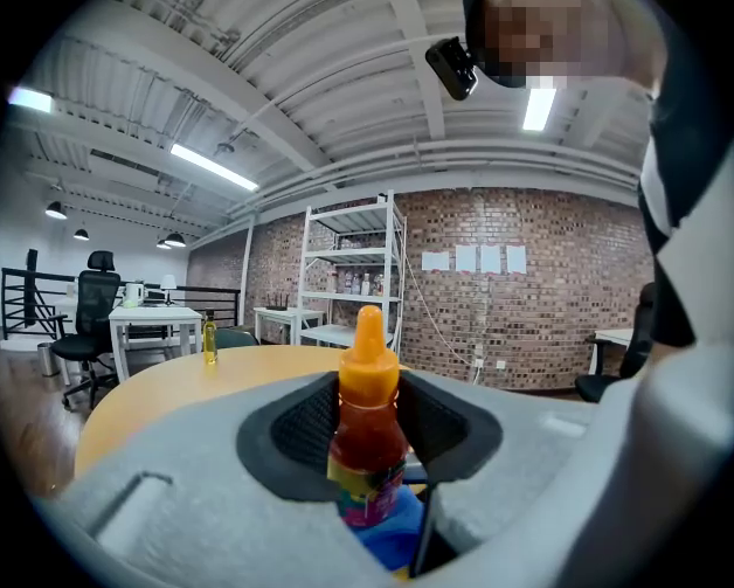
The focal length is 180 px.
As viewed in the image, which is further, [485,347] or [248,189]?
[248,189]

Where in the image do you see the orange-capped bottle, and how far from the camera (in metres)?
(368, 421), 0.087 metres

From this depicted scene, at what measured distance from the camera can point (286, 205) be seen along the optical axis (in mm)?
2882

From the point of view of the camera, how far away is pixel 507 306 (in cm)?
157.7

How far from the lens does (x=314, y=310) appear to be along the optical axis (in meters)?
2.513

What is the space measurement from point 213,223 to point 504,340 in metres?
6.200

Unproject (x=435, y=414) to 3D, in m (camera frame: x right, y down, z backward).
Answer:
(0.033, 0.059, -0.074)

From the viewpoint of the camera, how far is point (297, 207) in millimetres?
2776

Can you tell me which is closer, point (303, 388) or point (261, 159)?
point (303, 388)

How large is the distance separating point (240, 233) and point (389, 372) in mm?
4723

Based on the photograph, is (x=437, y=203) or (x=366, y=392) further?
(x=437, y=203)

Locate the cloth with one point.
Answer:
[388, 537]

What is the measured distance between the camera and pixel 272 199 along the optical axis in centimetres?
259.2

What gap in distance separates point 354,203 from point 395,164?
78.6 centimetres

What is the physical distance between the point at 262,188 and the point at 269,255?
1351mm

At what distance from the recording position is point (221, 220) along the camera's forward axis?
11.929 feet

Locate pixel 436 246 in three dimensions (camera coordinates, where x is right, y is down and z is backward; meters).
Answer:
(0.792, -0.544, -1.890)

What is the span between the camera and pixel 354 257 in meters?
1.977

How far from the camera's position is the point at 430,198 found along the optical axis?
6.304 ft
